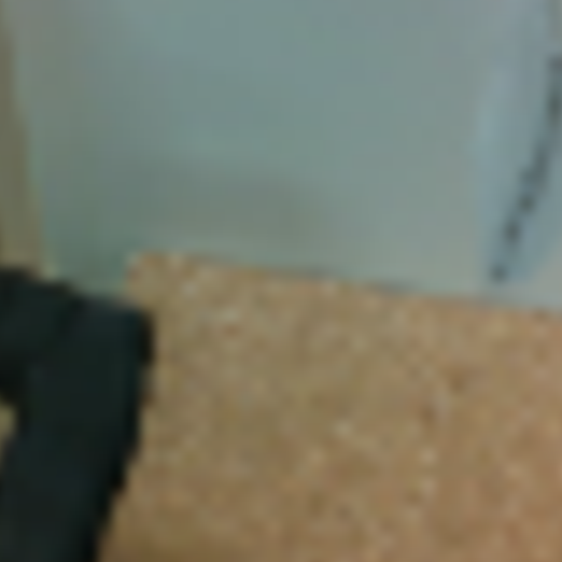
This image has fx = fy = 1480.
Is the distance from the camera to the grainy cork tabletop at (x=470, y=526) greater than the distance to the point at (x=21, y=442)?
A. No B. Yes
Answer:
B. Yes
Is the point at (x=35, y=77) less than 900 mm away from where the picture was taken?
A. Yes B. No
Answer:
A. Yes
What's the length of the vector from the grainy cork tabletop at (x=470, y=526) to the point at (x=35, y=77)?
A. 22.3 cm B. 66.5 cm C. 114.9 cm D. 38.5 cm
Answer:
A. 22.3 cm
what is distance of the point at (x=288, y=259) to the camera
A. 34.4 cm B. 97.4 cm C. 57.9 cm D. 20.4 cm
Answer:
C. 57.9 cm
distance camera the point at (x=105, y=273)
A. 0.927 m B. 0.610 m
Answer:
B. 0.610 m
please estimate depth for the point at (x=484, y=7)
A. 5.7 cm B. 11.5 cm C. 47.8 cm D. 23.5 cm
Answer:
C. 47.8 cm
